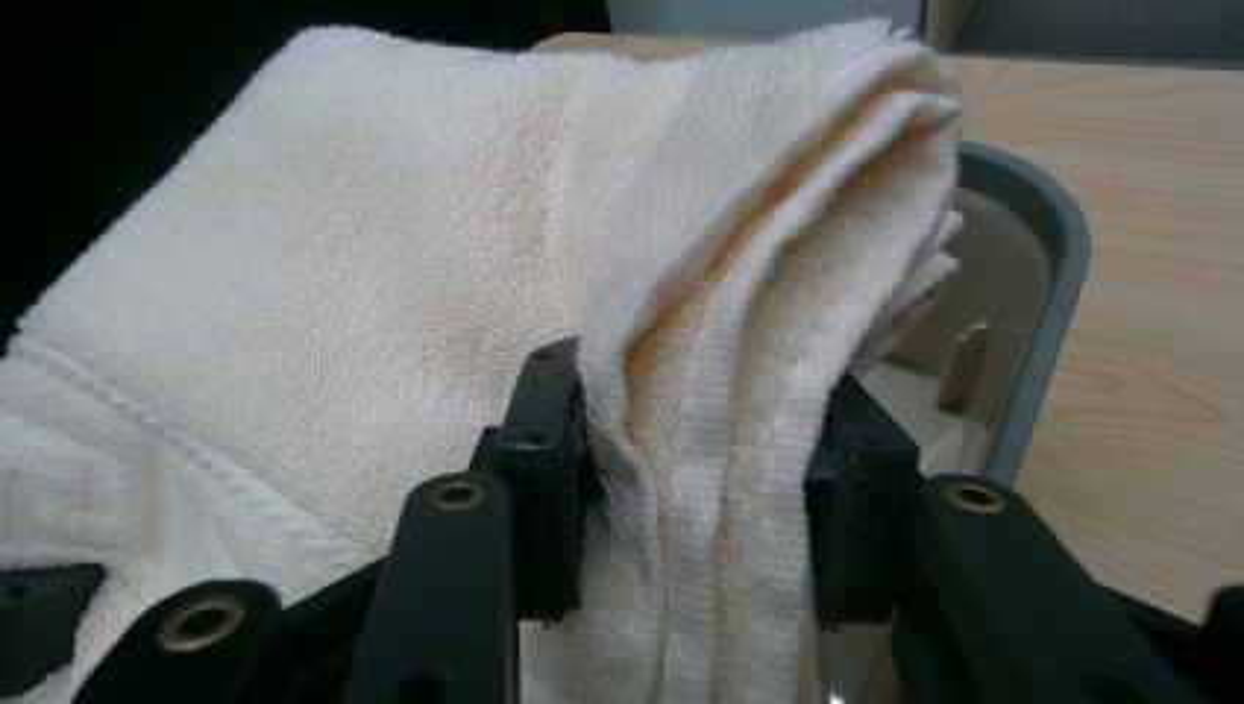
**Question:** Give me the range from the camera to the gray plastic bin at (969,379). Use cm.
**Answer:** About 19.3 centimeters from the camera.

